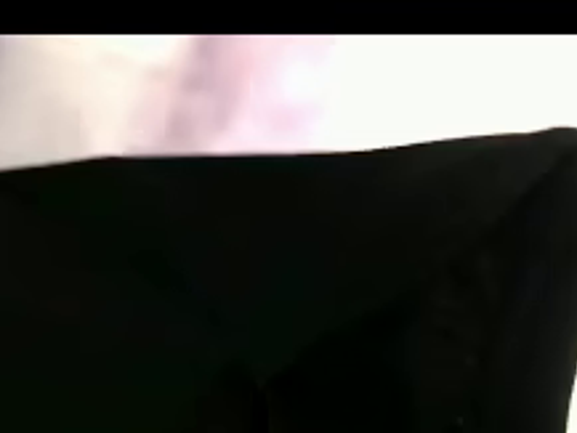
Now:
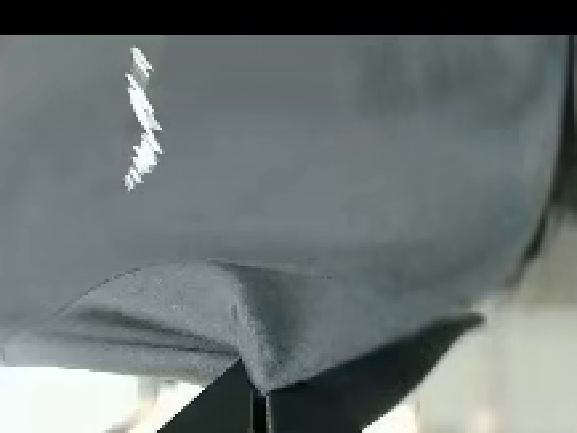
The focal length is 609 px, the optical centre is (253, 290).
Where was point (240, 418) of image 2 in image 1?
on the gripper
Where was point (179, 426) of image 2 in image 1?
on the gripper
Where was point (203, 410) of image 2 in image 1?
on the gripper
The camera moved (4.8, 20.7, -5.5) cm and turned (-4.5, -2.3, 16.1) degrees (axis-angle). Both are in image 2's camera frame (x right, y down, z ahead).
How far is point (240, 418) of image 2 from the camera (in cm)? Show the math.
In image 1: it moves with the camera, so can't triangulate
Estimated depth ≈ 12.4 cm
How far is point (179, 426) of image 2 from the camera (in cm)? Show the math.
In image 1: it moves with the camera, so can't triangulate
Estimated depth ≈ 11.9 cm
